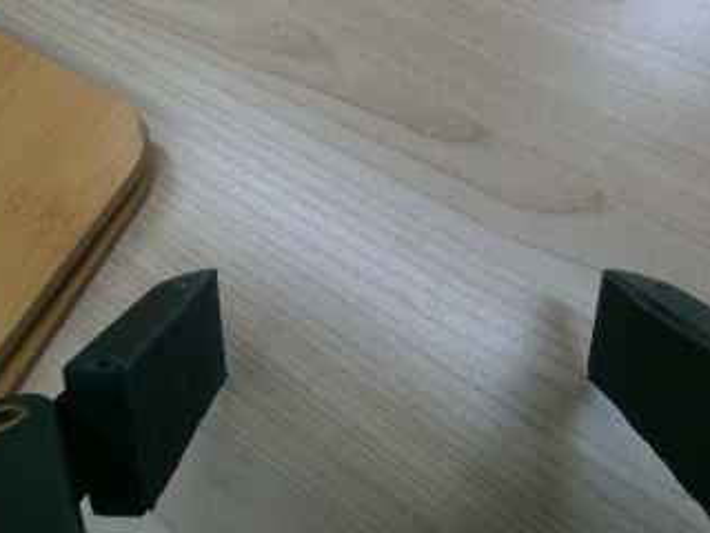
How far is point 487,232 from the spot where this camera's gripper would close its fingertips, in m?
0.02

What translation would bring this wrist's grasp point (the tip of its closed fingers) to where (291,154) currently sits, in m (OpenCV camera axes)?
(-0.027, -0.034, 0.008)

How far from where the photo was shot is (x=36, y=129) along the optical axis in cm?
11.6

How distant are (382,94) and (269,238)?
0.05 meters

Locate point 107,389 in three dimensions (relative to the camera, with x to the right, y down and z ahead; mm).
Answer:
(-32, 16, 62)

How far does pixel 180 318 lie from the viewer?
75mm

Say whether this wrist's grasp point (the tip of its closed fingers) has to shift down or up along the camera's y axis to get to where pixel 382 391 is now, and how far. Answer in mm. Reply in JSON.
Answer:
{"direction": "down", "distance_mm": 21}

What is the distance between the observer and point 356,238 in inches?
4.49

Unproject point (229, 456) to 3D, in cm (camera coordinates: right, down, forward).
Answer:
(-2.6, 4.0, 10.2)

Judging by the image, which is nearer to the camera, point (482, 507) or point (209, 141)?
point (482, 507)

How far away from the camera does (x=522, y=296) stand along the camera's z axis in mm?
109

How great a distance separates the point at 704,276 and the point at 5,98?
0.17 meters

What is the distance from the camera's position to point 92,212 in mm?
110

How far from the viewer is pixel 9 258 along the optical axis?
0.11 metres

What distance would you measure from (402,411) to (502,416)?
0.02 metres

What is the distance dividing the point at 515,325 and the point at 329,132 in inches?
2.55

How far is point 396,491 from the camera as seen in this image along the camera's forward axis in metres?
0.10

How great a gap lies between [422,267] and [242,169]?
0.164 feet

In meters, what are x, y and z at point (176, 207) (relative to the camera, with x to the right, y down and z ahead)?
(-0.043, -0.014, 0.118)

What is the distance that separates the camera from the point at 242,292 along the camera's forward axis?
0.366ft

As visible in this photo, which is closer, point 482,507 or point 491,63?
point 482,507

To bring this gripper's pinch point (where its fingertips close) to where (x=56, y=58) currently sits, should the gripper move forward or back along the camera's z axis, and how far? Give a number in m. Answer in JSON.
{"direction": "forward", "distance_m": 0.018}

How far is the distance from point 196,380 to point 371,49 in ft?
0.31

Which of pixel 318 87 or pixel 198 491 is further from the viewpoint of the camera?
pixel 318 87

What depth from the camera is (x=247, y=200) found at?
0.12 meters
